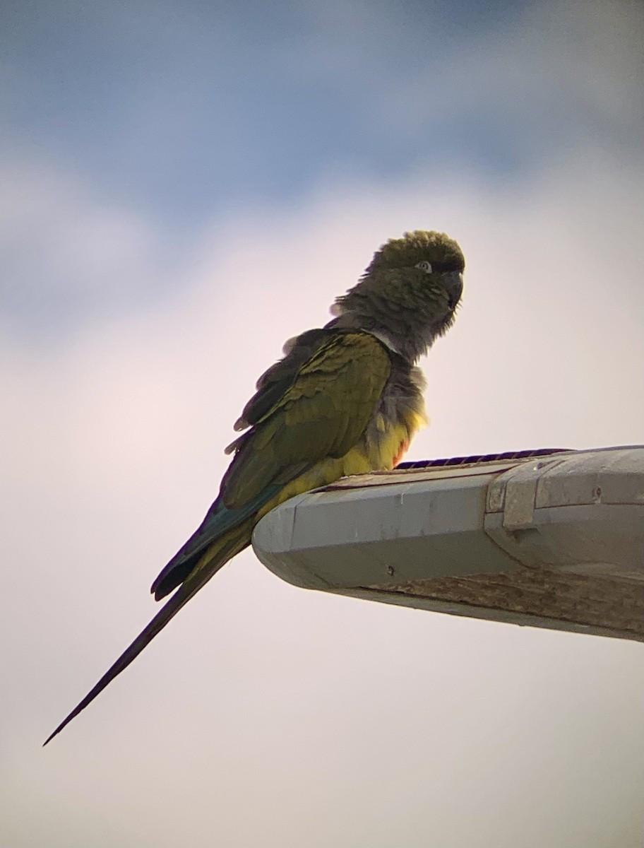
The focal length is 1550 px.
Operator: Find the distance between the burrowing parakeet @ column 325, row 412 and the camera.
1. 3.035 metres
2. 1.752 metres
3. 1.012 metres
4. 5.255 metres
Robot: 3
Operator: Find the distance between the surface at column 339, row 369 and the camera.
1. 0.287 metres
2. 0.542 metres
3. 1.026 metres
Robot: 3
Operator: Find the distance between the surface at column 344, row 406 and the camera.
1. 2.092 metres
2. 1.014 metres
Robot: 2
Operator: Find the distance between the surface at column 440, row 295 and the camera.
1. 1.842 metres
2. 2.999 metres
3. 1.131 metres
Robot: 3
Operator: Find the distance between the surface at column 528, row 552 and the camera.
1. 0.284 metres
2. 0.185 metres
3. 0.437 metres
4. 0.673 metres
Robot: 4
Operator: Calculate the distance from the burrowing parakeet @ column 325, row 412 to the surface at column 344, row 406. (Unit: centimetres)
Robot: 1.3 centimetres
